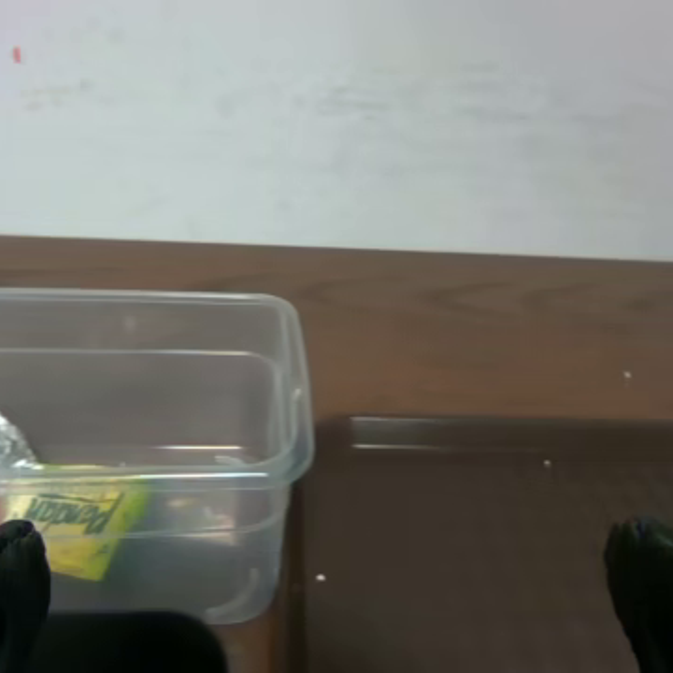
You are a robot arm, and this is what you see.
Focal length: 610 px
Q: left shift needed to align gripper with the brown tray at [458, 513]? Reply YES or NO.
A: NO
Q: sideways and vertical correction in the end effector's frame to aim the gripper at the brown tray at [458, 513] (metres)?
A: right 0.073 m and down 0.155 m
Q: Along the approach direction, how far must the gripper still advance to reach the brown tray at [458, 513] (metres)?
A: 0.181 m
